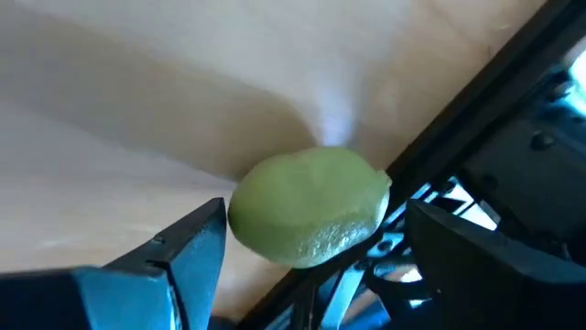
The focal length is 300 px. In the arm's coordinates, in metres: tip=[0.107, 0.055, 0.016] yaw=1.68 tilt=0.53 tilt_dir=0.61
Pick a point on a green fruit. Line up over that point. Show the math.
Green fruit: at (309, 205)
Going straight down, the gripper lands at: (322, 216)
Gap right in the picture: about -0.005 m
Gap up in the picture: about 0.005 m
Picture right, in the arm's axes = (cos(yaw), sin(yaw)) = (cos(1.68), sin(1.68)) = (-0.109, 0.994)
Picture up, in the arm's axes = (-sin(yaw), cos(yaw)) = (-0.994, -0.109)
Move = gap right * picture right + gap up * picture up = -0.005 * (-0.109, 0.994) + 0.005 * (-0.994, -0.109) = (-0.004, -0.006) m
Target = tip + move = (0.107, 0.055) + (-0.004, -0.006) = (0.103, 0.049) m
Distance to move = sqrt((-0.004)^2 + (-0.006)^2) = 0.007 m
Lined up to begin with (within 0.02 m)? 0.007 < 0.02, so yes
